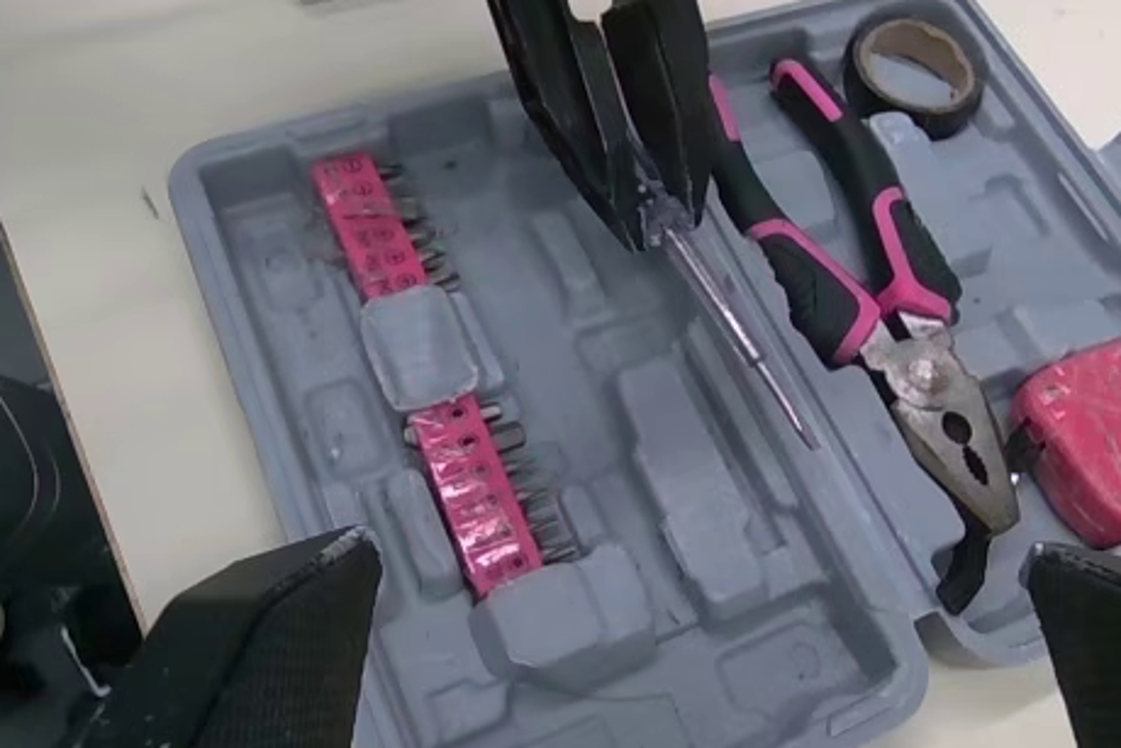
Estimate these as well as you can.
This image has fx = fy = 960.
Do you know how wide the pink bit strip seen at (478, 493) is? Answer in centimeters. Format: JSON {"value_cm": 1.6}
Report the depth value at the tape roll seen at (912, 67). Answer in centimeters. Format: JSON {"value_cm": 29.4}
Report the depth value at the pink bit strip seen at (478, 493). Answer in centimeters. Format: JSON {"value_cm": 21.6}
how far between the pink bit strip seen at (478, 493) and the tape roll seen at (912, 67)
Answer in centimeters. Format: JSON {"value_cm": 19.7}
